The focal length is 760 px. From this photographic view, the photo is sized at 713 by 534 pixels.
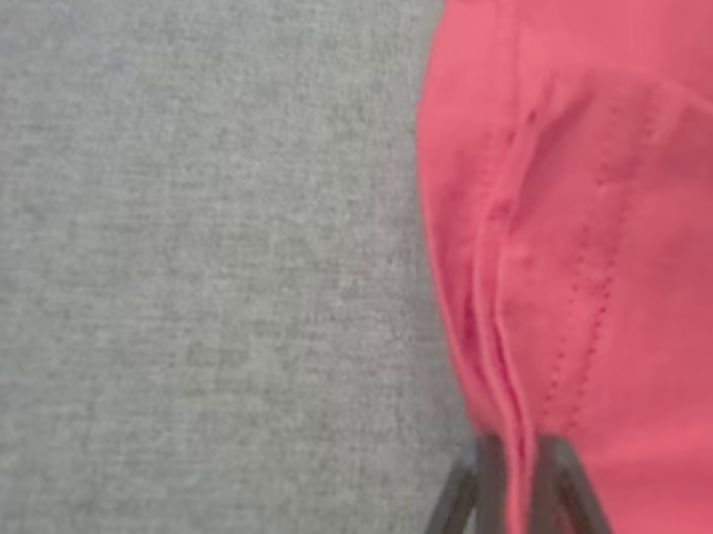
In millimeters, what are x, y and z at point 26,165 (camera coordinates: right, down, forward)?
(-57, -17, 150)

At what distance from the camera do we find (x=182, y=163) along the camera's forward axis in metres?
0.149

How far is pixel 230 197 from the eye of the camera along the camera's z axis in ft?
0.473

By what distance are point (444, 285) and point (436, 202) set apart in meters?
0.017

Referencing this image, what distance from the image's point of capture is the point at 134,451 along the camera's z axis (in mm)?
117

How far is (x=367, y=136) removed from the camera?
152 millimetres

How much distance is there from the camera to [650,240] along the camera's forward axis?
0.419 ft

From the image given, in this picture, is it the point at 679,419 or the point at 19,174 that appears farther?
the point at 19,174

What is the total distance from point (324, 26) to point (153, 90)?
1.48 inches

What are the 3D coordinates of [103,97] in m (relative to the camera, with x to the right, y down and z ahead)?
(-0.046, -0.031, 0.160)

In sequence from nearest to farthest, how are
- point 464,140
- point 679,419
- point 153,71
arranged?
point 679,419 < point 464,140 < point 153,71

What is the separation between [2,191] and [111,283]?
2.8cm

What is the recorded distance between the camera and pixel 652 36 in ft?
0.537

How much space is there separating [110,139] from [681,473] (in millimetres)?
117

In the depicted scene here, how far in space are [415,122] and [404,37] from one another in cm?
2.7

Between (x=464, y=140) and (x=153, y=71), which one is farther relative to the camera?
(x=153, y=71)

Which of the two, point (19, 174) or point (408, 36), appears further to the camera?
point (408, 36)

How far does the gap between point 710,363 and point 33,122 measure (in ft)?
0.425

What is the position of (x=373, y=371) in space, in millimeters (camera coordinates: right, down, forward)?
(3, 17, 123)

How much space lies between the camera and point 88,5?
17.7 centimetres

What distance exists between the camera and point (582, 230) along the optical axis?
0.419ft

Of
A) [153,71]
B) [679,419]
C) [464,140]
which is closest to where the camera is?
[679,419]

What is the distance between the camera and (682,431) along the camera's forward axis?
4.40 inches
